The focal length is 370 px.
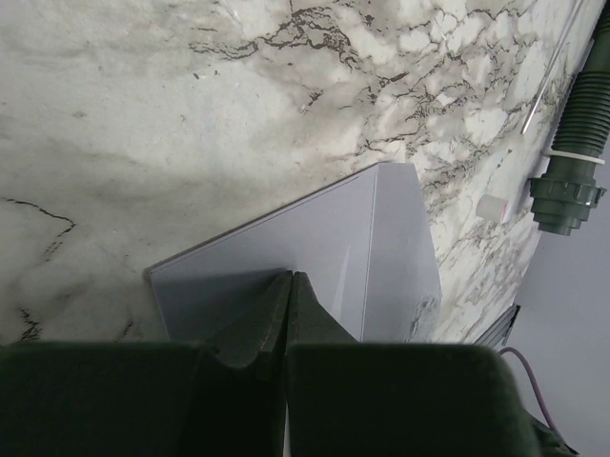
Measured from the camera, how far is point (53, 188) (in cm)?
8.1

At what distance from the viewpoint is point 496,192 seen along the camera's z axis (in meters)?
0.33

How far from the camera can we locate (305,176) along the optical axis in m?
0.14

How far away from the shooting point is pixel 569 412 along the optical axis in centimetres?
68.2

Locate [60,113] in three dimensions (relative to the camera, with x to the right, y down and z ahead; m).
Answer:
(-0.052, -0.025, 0.077)

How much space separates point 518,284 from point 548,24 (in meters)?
0.49

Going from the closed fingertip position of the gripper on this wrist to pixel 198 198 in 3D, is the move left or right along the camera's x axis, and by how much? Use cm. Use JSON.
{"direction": "left", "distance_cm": 2.5}

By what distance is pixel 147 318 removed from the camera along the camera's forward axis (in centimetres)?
11.2

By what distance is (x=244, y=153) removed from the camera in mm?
115

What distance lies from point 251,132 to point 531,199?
460 mm

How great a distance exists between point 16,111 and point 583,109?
0.46 m

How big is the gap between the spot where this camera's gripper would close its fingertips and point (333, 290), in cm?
4.1

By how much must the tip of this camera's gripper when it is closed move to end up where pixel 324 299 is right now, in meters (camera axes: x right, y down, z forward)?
(0.015, 0.013, 0.032)

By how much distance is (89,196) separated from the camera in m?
0.09

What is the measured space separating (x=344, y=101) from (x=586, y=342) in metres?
0.73

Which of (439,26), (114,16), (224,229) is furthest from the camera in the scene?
(439,26)

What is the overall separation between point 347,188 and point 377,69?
0.05 m

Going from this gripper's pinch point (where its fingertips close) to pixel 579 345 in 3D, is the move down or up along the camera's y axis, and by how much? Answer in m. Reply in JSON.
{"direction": "down", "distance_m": 0.180}

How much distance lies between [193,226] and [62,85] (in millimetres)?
49

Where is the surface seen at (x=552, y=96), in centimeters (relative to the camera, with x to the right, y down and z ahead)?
(23.4, -13.1, 35.3)

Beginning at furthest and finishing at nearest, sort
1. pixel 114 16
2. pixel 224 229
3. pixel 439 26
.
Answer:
pixel 439 26
pixel 224 229
pixel 114 16

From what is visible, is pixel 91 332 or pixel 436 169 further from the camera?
pixel 436 169

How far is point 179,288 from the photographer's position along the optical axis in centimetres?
11.5

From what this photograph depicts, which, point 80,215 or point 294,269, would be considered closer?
point 80,215

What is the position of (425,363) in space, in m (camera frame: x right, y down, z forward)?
(0.010, 0.011, 0.032)

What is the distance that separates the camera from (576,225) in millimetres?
383

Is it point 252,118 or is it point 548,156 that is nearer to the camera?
point 252,118
